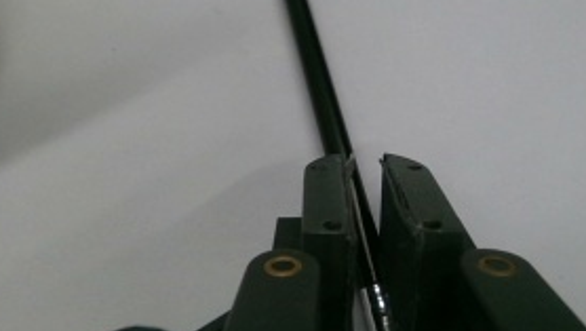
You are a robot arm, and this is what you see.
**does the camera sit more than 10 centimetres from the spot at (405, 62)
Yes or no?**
Yes.

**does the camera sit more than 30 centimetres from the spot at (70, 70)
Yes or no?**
No.

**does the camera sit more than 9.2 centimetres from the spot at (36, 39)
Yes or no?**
Yes.

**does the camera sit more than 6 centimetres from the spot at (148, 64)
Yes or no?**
Yes.

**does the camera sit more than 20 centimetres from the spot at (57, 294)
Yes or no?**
No.

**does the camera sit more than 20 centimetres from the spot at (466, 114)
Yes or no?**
No.

